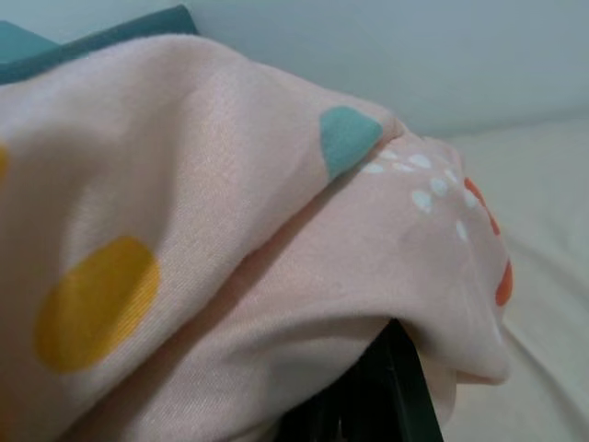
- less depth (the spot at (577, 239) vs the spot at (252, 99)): the spot at (252, 99)
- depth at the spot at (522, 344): 39.2 centimetres
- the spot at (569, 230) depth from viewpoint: 48.5 centimetres
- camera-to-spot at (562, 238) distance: 47.9 centimetres
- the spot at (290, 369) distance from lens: 6.2 centimetres
